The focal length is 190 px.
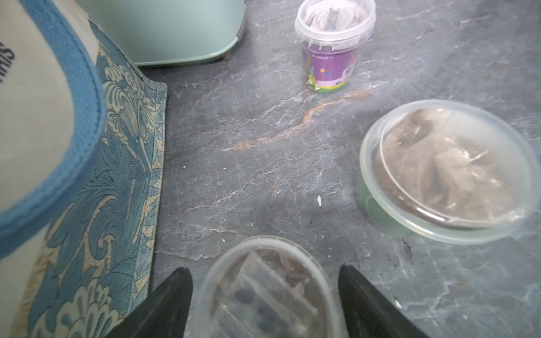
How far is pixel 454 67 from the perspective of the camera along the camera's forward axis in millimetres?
199

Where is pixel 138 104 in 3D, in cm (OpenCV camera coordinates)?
(-13.2, -6.2, 19.7)

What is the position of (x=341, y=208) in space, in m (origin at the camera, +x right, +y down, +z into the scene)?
(0.065, 0.032, 0.160)

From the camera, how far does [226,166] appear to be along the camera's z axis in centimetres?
19.7

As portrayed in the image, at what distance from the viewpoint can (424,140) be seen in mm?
112

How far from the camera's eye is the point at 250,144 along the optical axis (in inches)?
8.01

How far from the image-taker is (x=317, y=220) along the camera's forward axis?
0.523 feet

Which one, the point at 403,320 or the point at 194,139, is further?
the point at 194,139

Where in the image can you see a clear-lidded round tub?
(263,304)

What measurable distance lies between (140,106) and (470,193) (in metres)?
0.268

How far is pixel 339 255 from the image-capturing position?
0.146 metres

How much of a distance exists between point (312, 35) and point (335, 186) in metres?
0.124

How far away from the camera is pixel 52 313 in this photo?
0.095m

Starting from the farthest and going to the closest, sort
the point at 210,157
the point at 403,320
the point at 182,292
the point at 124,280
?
the point at 210,157 → the point at 124,280 → the point at 182,292 → the point at 403,320

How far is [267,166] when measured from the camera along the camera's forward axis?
189 millimetres

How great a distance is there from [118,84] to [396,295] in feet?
0.893

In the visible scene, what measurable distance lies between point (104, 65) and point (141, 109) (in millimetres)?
50

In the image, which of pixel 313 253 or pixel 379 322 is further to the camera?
pixel 313 253
